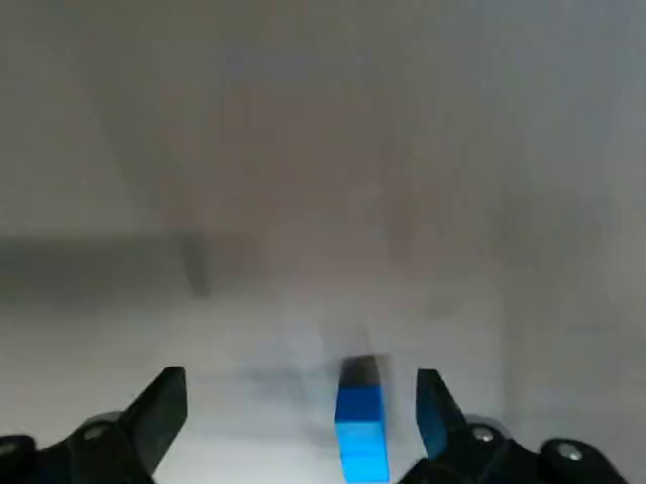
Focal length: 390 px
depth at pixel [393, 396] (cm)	17
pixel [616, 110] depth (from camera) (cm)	12
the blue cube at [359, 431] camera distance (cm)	16
